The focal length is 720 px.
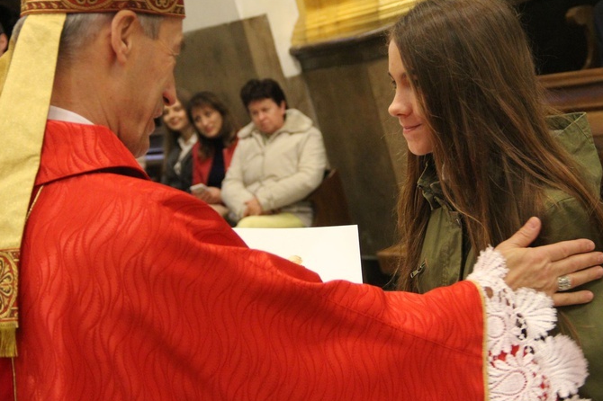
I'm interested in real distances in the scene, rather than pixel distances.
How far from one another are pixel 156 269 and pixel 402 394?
46 cm

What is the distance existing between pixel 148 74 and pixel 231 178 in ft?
9.93

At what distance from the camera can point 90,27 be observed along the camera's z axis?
1.27 m

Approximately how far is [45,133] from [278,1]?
11.8ft

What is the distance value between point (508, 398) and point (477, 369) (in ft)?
0.22

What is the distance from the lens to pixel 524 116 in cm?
140

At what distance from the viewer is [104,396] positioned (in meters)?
1.10

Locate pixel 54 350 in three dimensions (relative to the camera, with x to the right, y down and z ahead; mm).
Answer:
(-374, 227, 1099)

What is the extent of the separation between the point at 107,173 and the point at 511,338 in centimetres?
75

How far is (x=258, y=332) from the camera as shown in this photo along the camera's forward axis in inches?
45.4

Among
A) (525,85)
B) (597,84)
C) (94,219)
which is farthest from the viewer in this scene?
(597,84)

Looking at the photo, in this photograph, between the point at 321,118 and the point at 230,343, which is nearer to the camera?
the point at 230,343

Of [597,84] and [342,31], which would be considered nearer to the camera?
[597,84]

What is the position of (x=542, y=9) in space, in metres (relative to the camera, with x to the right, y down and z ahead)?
(1.39, -1.10, 4.17)

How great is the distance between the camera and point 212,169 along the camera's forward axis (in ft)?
14.9

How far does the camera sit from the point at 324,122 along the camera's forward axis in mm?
4646

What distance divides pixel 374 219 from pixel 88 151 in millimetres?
3339

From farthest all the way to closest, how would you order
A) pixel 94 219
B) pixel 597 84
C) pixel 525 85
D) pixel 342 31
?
pixel 342 31 > pixel 597 84 > pixel 525 85 > pixel 94 219

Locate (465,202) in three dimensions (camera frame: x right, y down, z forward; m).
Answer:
(0.33, 0.00, 1.45)

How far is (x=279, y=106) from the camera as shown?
4203 mm

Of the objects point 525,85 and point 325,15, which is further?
point 325,15

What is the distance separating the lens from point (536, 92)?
4.78 feet

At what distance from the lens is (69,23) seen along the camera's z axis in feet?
4.16
